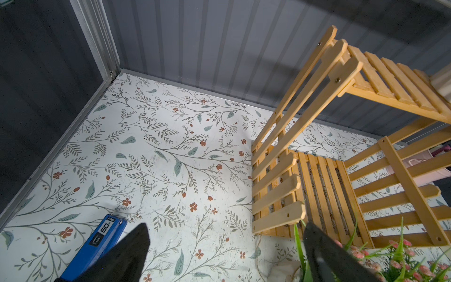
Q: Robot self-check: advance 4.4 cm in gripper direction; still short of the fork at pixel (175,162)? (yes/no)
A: Fork not visible
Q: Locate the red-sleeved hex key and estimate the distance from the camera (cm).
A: Not in frame
Q: Lateral offset, tool tip to the blue box at pixel (98,243) in cm? Just the number. Positive means right.
A: -18.8
